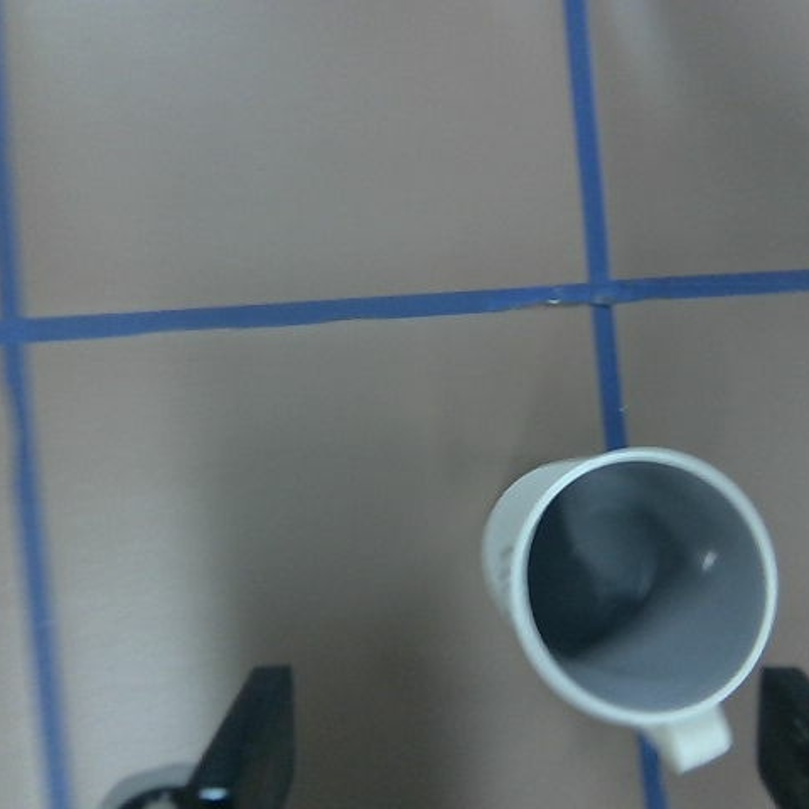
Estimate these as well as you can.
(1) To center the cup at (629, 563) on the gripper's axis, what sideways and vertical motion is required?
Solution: 2.3 inches to the right and 1.1 inches down.
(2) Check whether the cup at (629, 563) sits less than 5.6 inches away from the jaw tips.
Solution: No.
